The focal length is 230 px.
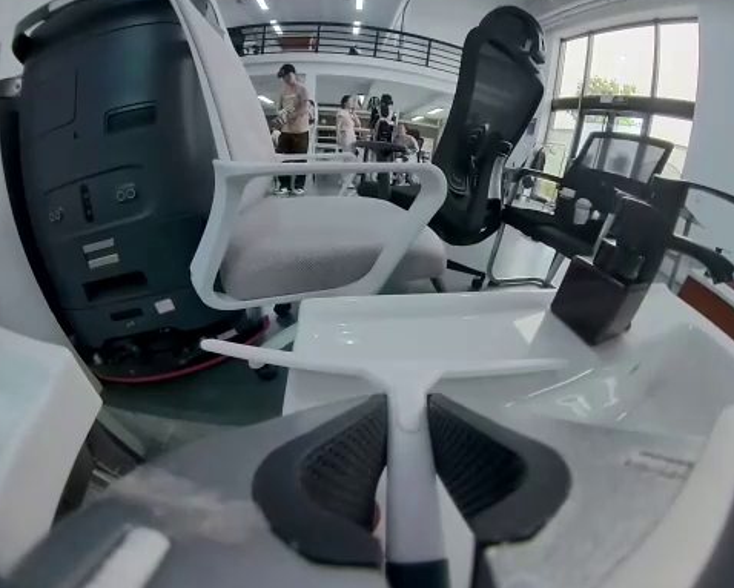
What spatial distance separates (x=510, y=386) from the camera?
139mm

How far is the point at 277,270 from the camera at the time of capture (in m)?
0.366

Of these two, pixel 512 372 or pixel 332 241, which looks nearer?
pixel 512 372

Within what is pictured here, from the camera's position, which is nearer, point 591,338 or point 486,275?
point 591,338

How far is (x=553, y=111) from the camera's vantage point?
309.4cm

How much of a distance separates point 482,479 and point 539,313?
0.182 meters

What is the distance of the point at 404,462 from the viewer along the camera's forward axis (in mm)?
93

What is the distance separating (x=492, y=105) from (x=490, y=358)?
0.764 meters

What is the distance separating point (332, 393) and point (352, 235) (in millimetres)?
303

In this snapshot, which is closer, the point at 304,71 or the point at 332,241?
the point at 332,241

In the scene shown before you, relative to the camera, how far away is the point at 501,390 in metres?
0.138

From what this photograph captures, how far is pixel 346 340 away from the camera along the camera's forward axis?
0.552ft

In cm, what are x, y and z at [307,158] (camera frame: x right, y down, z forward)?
(-19.8, -42.7, 66.9)

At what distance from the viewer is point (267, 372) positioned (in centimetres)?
65.2

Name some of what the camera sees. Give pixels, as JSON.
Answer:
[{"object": "squeegee", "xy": [407, 375]}]

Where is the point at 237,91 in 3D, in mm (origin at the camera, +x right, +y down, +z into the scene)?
(-258, -373, 323)

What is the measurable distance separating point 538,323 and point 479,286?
1017mm

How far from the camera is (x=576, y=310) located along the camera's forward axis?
17.2 centimetres
